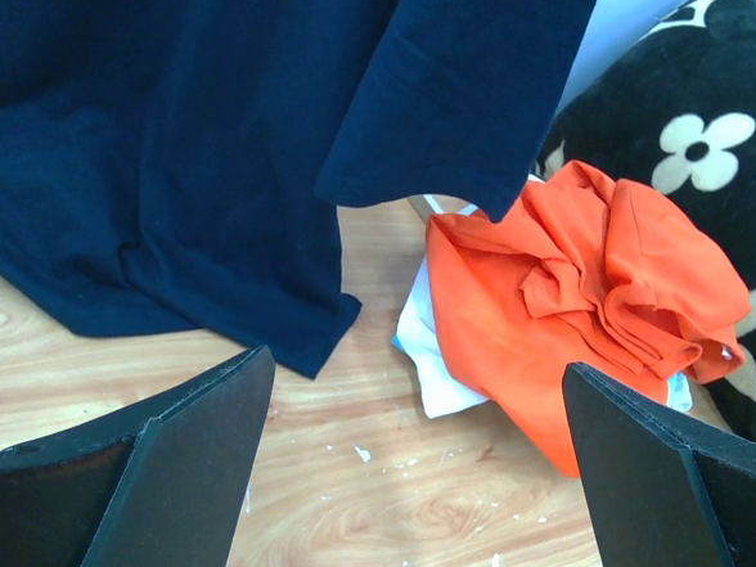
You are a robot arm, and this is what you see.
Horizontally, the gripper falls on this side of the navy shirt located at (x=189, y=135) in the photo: right
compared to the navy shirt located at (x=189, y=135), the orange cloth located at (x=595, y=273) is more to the right in this shot.
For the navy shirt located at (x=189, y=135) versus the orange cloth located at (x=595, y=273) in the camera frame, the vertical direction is up.
